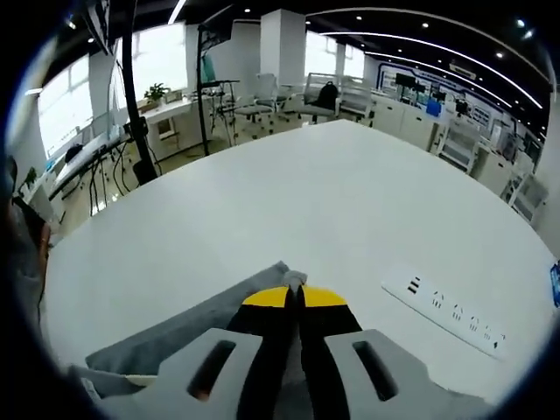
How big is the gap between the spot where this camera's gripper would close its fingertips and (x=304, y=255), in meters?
0.094

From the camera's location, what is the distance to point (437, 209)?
0.291m

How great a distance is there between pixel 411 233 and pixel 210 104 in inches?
79.22

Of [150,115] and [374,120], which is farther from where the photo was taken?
[374,120]

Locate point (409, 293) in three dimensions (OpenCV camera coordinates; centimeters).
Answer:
(14.7, 10.9, 17.0)

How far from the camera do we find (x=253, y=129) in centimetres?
322.3

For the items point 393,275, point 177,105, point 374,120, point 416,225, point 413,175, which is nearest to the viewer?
point 393,275

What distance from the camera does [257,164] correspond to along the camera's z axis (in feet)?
1.312

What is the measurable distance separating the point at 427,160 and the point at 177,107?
197.1 centimetres

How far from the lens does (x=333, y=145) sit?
0.500 metres

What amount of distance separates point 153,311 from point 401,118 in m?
2.751

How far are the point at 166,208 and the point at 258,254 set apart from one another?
0.197m

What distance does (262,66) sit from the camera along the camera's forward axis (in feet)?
11.671

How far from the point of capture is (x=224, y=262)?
209 mm

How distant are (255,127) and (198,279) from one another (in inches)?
140.29

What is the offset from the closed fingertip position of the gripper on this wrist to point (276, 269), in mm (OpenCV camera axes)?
(-27, 21, 77)

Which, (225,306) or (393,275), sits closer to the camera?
(225,306)

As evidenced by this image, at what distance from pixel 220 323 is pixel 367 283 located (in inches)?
6.62

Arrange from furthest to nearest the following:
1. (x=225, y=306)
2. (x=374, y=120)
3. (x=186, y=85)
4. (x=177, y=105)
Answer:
(x=186, y=85)
(x=374, y=120)
(x=177, y=105)
(x=225, y=306)

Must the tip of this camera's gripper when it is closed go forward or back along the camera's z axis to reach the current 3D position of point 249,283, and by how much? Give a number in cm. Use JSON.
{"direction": "forward", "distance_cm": 6.2}

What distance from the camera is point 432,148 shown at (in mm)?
1849

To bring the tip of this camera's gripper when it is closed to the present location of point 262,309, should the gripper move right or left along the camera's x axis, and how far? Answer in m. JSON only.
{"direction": "left", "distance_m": 0.025}

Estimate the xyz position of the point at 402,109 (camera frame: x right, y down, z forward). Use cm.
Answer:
(150.7, -126.0, 187.1)

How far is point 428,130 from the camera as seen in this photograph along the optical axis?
1.700 meters

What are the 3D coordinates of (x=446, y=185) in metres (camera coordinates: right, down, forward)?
(0.435, -0.054, 0.370)

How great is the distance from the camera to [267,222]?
0.263 meters

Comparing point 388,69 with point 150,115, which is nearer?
point 150,115
